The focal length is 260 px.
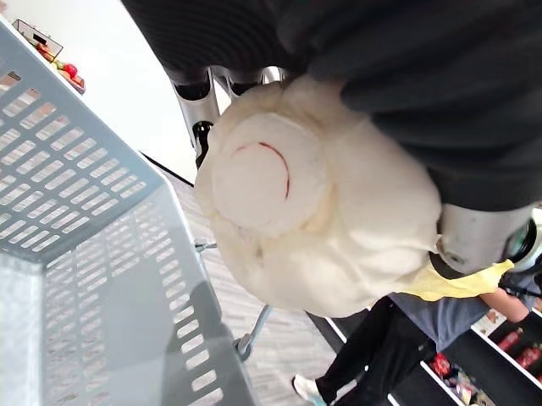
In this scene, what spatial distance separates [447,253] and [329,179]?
4.4 cm

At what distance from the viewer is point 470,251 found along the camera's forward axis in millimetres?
74

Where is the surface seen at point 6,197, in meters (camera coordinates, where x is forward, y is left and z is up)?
(0.233, 0.250, 0.012)

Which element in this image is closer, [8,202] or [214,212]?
[214,212]

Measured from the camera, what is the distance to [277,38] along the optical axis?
6.7 centimetres

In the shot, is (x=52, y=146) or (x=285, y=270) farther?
(x=52, y=146)

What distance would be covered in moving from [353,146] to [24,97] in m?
0.26

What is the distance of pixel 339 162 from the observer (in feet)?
0.23

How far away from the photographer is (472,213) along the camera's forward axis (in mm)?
64

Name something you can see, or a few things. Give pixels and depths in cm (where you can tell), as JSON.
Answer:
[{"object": "cut stem", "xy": [266, 172], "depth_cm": 7.9}, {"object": "basket wall", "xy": [76, 194], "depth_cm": 26.2}, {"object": "person", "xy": [407, 337]}]

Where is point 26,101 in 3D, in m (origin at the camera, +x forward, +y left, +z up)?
(0.199, 0.198, 0.086)

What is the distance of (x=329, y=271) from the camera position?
0.08 metres

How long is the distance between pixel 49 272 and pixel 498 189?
387 millimetres

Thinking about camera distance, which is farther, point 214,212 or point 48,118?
point 48,118

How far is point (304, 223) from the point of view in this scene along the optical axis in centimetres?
7.7

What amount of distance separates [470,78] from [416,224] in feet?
0.12

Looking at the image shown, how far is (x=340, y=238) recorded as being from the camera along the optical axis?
71 millimetres

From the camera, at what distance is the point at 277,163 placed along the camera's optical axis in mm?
77
